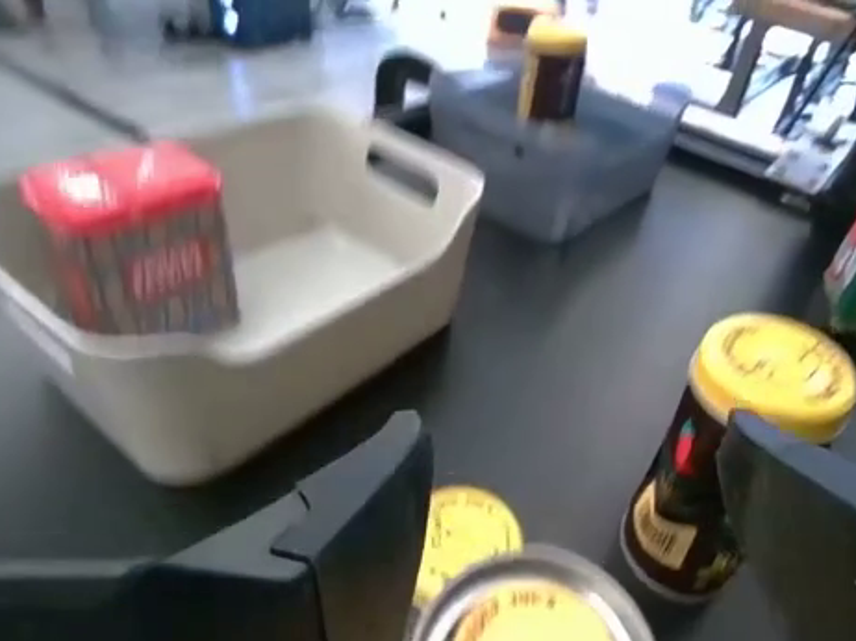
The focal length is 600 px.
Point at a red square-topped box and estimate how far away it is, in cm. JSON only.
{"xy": [125, 202], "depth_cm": 24.0}
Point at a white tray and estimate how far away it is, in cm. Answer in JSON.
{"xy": [351, 243], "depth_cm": 38.6}
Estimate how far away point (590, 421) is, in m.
0.304
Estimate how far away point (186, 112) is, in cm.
251.2
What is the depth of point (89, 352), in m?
0.189
